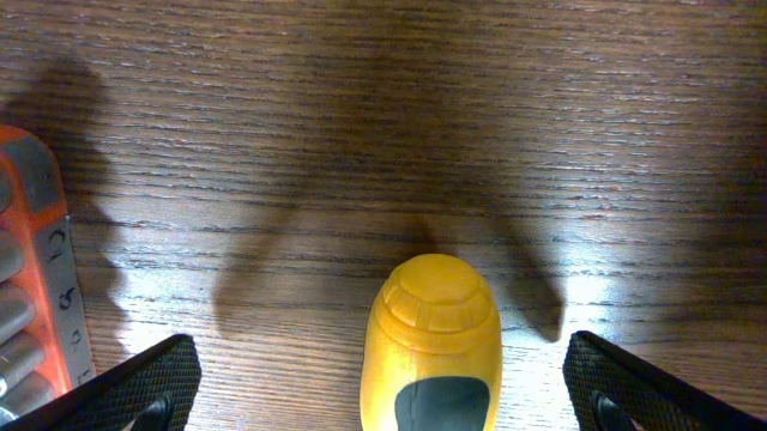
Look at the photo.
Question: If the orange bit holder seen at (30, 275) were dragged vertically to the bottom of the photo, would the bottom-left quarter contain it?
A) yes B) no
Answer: A

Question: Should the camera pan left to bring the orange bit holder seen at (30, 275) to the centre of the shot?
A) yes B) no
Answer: A

